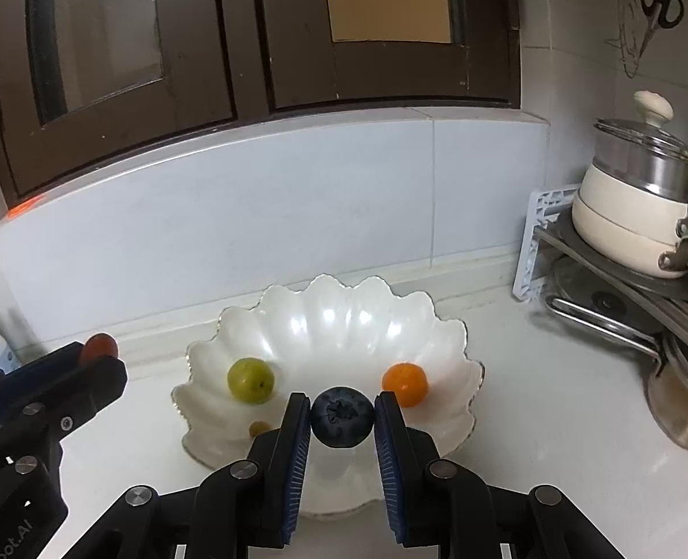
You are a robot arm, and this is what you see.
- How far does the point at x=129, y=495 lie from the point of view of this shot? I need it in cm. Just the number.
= 5.9
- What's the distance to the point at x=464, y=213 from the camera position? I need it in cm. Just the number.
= 44.2
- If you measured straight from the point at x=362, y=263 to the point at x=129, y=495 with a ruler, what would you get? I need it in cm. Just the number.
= 40.0
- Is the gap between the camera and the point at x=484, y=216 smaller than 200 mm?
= No
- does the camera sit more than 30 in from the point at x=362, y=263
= No
